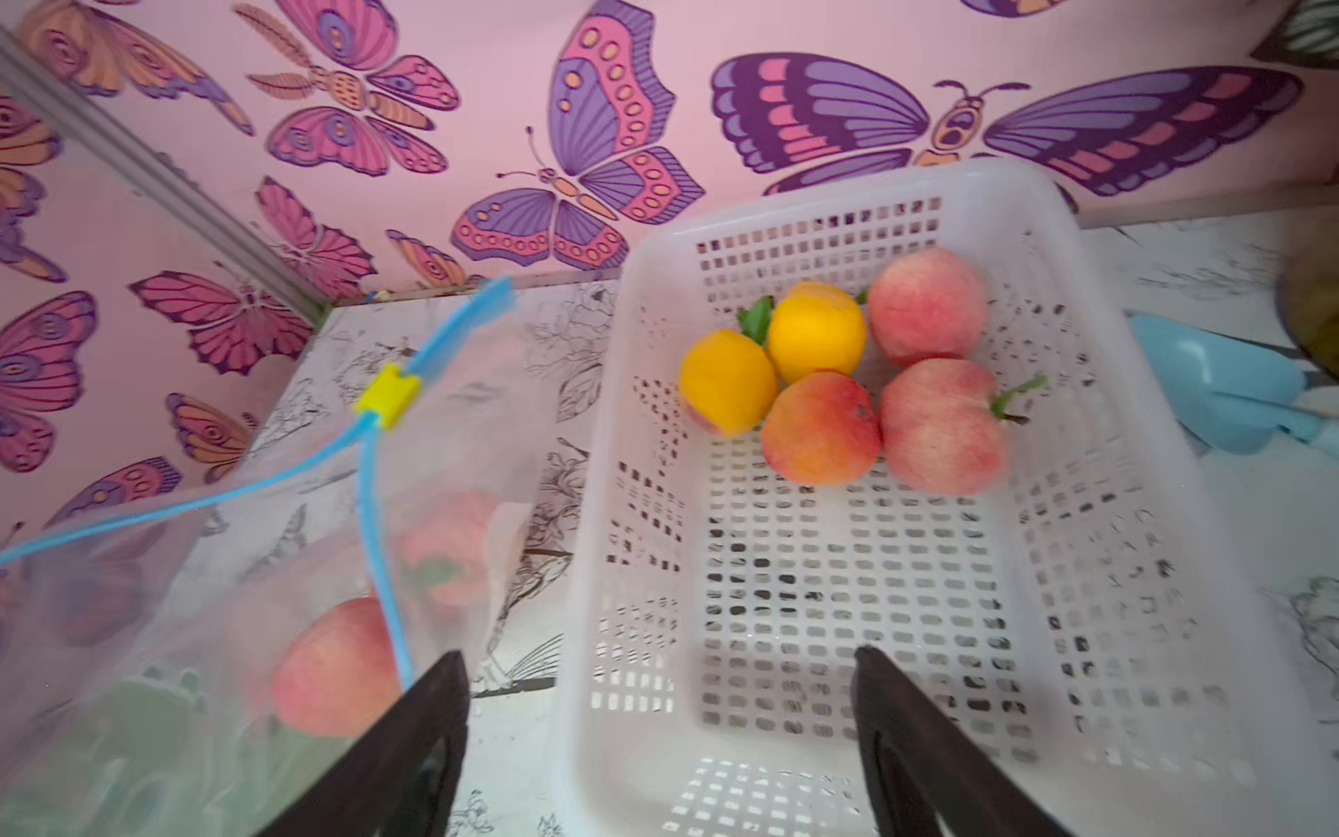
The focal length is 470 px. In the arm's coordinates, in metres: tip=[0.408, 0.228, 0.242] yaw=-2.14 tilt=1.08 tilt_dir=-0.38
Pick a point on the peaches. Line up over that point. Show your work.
Peaches: at (942, 427)
Spot straight below the gripper: (785, 726)
Error right in the picture ~ 0.110 m
Error up in the picture ~ 0.129 m
Picture right, in the arm's axes = (cos(yaw), sin(yaw)) = (cos(-2.14), sin(-2.14)) = (-0.539, -0.842)
Picture up, in the arm's axes = (-sin(yaw), cos(yaw)) = (0.842, -0.539)
Move = error right * picture right + error up * picture up = 0.110 * (-0.539, -0.842) + 0.129 * (0.842, -0.539) = (0.049, -0.162) m
Target = tip + move = (0.408, 0.228) + (0.049, -0.162) = (0.457, 0.066) m
Length of the move = sqrt(0.049**2 + (-0.162)**2) = 0.169 m
Lined up already (within 0.02 m)? 0.169 >= 0.02, so no
